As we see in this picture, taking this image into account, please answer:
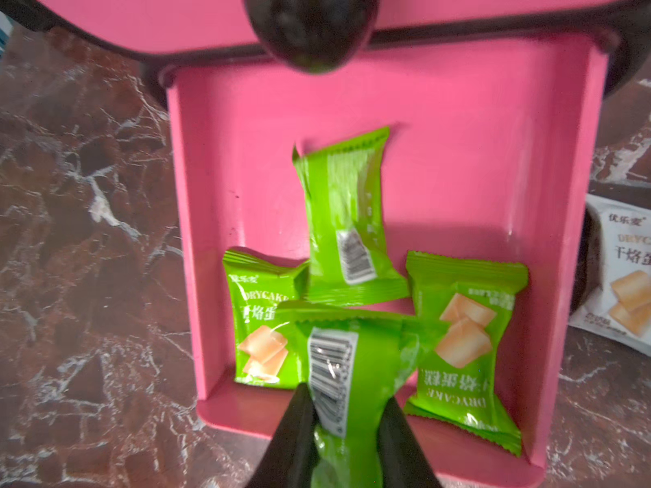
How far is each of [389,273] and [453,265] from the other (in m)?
0.032

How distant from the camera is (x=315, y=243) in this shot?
5.16 inches

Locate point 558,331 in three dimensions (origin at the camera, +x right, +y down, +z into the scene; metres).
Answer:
(0.092, 0.032, 0.103)

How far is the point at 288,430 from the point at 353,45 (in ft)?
0.292

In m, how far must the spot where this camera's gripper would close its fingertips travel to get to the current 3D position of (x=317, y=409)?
0.019

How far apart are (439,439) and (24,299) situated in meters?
0.379

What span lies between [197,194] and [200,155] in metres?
0.019

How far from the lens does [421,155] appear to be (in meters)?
0.133

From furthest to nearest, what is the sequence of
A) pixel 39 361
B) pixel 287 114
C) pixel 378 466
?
pixel 39 361 → pixel 287 114 → pixel 378 466

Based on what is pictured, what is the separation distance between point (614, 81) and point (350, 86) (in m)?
0.103

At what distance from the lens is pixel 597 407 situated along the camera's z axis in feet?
0.504

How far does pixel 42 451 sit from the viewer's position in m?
0.252

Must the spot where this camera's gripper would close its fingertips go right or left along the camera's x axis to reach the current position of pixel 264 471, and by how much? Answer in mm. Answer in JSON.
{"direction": "left", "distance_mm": 19}

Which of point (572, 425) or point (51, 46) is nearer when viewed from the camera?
point (572, 425)

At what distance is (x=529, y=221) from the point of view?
0.387 feet

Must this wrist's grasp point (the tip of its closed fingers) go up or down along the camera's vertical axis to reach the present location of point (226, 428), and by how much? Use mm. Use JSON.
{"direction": "down", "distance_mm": 38}

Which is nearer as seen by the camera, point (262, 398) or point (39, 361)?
point (262, 398)

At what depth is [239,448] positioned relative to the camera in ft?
0.680

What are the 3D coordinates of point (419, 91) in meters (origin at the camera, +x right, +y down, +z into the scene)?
(0.045, -0.068, 0.128)

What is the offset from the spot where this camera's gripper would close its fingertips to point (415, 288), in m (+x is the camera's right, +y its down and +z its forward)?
(0.039, -0.029, 0.039)

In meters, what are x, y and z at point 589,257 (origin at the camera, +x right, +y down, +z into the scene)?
(0.162, 0.008, 0.158)

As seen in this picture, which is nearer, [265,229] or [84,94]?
[265,229]

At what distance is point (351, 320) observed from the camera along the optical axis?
0.260 feet

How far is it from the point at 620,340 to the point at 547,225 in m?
0.102

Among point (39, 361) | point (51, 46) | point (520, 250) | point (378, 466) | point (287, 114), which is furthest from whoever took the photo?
point (51, 46)

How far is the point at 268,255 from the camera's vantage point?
0.164 meters

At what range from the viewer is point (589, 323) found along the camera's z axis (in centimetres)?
14.6
